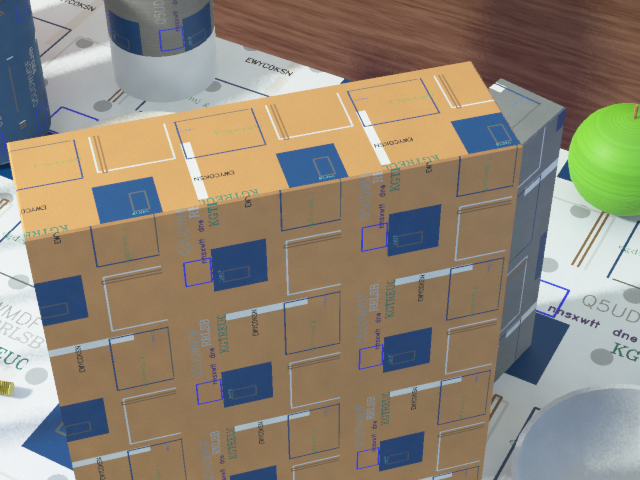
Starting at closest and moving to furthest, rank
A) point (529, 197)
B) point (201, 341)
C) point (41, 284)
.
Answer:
point (41, 284) → point (201, 341) → point (529, 197)

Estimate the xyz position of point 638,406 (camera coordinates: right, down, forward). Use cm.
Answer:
(17.3, 9.0, 74.6)

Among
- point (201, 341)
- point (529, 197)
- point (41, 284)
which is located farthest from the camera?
point (529, 197)

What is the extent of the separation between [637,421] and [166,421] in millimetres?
309

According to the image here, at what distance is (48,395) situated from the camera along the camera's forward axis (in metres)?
0.79

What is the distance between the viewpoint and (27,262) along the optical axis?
86.3cm

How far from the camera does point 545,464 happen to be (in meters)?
0.73

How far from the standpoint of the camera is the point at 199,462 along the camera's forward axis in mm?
570

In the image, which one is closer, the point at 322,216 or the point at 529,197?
the point at 322,216

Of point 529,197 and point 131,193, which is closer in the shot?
point 131,193

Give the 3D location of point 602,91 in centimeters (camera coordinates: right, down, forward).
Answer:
(24.1, -12.6, 116.8)

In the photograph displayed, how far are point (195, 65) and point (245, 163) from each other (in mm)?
492

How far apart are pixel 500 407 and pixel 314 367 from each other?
9.97 inches

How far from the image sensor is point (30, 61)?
2.947ft

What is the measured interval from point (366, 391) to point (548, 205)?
207 millimetres

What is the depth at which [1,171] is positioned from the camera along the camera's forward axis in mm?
927

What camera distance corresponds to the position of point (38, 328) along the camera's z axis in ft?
2.70

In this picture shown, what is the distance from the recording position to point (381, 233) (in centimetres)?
50.8

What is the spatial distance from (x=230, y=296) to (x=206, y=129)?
0.06 m

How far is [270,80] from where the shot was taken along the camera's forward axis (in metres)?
1.00

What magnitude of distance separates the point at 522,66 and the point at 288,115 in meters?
0.72

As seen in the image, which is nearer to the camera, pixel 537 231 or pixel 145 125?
pixel 145 125

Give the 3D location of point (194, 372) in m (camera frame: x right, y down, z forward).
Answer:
(-0.049, 0.051, 0.532)
